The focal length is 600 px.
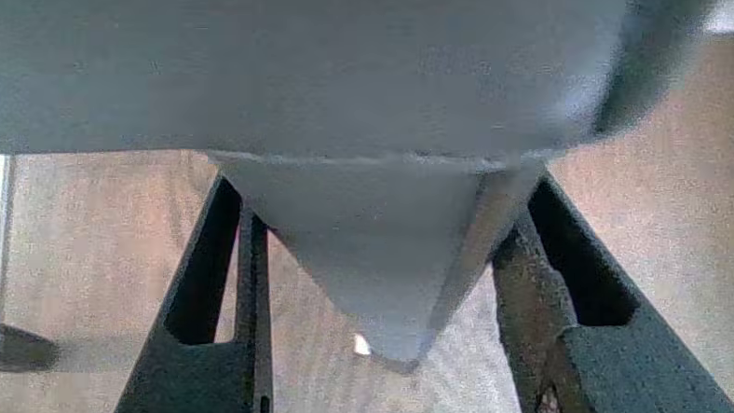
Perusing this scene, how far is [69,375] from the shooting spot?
1.884 ft

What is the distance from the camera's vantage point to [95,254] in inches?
23.91

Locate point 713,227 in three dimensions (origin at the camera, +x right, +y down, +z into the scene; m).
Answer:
(0.322, 0.019, 0.578)

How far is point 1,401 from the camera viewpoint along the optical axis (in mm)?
570

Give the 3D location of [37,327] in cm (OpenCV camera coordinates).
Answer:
(-33.3, 12.2, 59.0)

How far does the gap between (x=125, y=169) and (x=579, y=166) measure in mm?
474

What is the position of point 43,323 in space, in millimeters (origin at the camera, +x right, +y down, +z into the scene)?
(-328, 118, 590)

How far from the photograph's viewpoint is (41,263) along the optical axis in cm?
60.8

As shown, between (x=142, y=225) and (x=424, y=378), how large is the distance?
1.056 feet

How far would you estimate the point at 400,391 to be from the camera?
1.811 feet

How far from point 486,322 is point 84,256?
409 millimetres

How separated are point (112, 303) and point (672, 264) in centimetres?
53.9

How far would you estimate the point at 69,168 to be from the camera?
64.0 centimetres

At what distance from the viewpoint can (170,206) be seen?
0.616 metres

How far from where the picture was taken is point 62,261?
1.993 feet

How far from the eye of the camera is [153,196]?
2.037 ft
